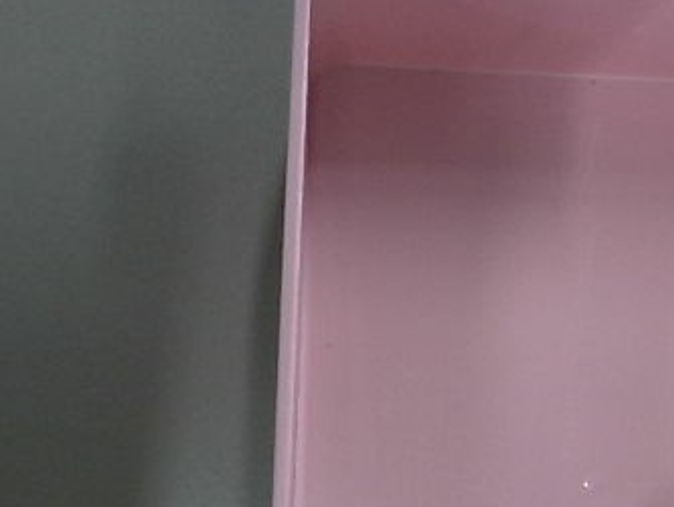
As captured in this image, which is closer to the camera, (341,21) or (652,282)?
(341,21)

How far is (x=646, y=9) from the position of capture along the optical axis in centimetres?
28.8

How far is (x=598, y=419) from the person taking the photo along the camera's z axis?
35.6cm

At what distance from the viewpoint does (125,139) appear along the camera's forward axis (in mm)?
344

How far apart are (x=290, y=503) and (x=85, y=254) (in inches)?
5.45

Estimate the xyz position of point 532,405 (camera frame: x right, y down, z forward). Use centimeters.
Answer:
(7.2, 5.6, 35.4)

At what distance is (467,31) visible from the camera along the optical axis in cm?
31.1

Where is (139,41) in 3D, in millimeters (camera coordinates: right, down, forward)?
(-75, -80, 345)

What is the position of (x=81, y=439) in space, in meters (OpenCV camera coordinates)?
(-0.094, 0.068, 0.341)

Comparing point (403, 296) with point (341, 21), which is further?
point (403, 296)

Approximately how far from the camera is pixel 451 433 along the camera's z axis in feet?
1.150

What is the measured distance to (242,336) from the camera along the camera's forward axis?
346 mm

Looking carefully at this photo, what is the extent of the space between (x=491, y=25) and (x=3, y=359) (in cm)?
21.0

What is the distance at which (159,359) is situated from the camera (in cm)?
34.4

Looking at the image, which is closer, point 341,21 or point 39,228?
point 341,21

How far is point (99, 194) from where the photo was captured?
343 mm

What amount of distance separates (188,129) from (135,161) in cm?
2.3

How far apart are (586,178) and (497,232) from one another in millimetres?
40

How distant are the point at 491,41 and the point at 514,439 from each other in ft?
0.479

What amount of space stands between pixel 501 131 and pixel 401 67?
0.045m

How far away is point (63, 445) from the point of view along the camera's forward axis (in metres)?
0.340
